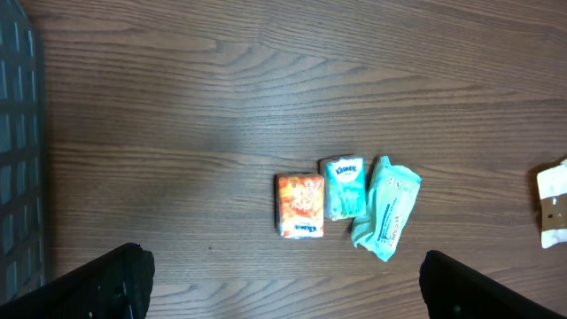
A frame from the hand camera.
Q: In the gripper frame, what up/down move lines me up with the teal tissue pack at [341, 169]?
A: 3.4 in down
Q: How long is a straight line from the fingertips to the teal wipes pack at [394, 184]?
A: 12.1 in
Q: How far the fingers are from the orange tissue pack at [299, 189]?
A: 9.2 in
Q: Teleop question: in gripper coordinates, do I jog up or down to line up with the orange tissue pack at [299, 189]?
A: down
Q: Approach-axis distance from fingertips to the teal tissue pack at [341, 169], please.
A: 9.1 in
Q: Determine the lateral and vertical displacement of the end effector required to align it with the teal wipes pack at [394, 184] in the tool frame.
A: 5.5 in right; 4.6 in down
